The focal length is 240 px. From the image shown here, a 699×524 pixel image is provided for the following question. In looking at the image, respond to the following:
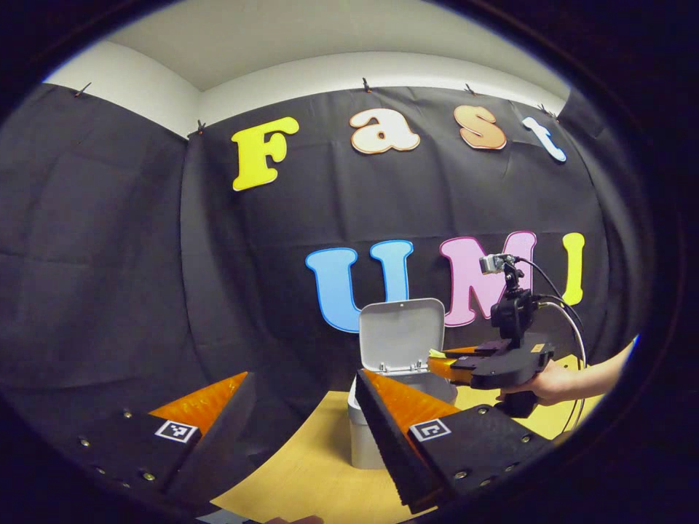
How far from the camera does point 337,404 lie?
745 mm

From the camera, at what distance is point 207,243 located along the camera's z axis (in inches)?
28.54

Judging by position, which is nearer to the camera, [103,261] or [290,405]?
[103,261]

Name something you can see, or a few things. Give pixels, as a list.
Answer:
- cable [565, 312]
- yellow tabletop [311, 473]

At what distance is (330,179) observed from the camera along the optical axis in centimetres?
73.2

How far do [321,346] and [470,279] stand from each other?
0.574m

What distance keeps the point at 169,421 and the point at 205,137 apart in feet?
3.813

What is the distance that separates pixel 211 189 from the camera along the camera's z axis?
76.2 cm

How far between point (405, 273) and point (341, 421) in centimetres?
61.1

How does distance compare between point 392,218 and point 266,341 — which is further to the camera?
point 266,341

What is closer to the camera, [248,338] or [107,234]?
[107,234]

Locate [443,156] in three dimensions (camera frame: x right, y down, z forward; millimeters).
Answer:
(333, -394, 663)

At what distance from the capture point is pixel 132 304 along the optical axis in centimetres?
45.2

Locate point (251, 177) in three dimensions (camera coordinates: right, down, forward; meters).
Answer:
(-0.347, -0.362, 0.753)

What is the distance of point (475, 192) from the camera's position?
0.651m

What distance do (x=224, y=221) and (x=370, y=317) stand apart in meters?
0.644

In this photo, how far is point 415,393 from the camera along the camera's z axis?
0.353ft

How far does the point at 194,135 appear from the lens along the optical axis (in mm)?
758
